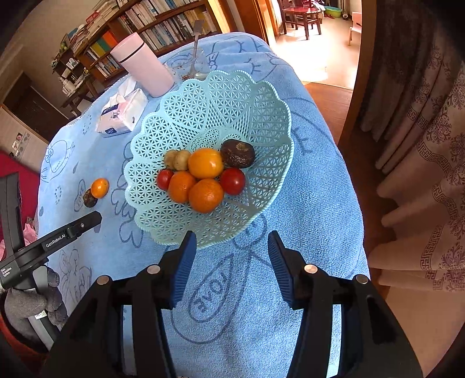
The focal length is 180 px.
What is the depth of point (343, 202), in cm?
14.3
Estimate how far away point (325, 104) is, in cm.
102.4
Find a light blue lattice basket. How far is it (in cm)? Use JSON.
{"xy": [223, 106], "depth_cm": 22.1}
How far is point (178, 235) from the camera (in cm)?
17.8
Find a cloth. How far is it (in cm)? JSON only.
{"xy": [231, 324], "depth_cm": 15.3}
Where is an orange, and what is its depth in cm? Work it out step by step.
Pixel: (205, 194)
Endpoints: (192, 208), (218, 182)
Size in pixels = √((218 − 192)² + (208 − 182)²) = 37 px
Actual size ≈ 3.9 cm
Depth = focal length × actual size ÷ size in pixels = 180 × 3.9 ÷ 37 = 19.0 cm
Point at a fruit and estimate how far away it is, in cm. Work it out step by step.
Pixel: (233, 177)
Endpoints: (227, 193), (238, 168)
Size in pixels = √((238 − 227)² + (193 − 168)²) = 27 px
Actual size ≈ 2.8 cm
Depth = focal length × actual size ÷ size in pixels = 180 × 2.8 ÷ 27 = 18.7 cm
